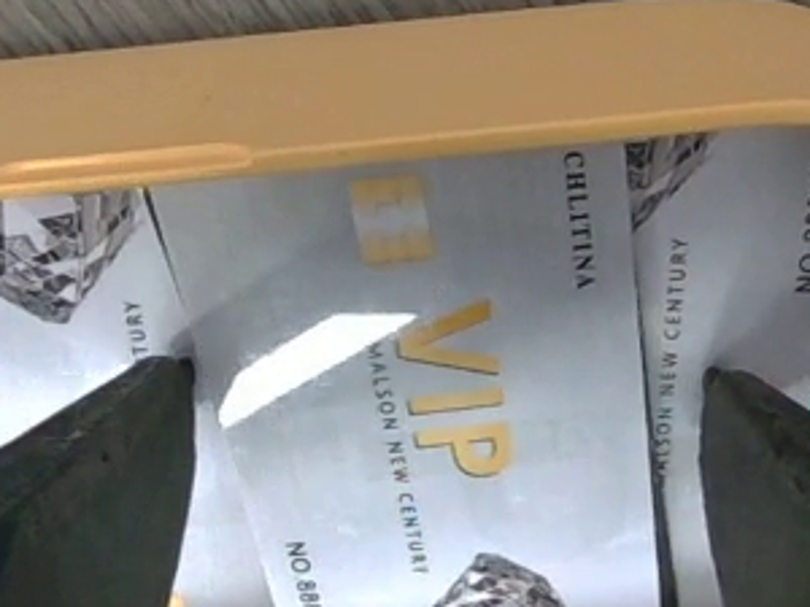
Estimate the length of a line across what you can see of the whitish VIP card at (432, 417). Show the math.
True size ≈ 5.3 cm
Endpoints: (229, 437), (640, 397)
Size in pixels = √((640 - 229)² + (437 - 397)²) = 413 px
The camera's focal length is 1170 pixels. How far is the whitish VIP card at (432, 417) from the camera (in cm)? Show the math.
Distance from the camera = focal length · true size / size in pixels = 1170 · 5.3 / 413 = 15.0 cm
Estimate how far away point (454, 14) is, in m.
0.14
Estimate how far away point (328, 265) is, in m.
0.14
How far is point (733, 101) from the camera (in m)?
0.10
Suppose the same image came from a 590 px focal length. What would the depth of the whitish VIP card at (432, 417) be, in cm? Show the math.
Distance from the camera = focal length · true size / size in pixels = 590 · 5.3 / 413 = 7.6 cm
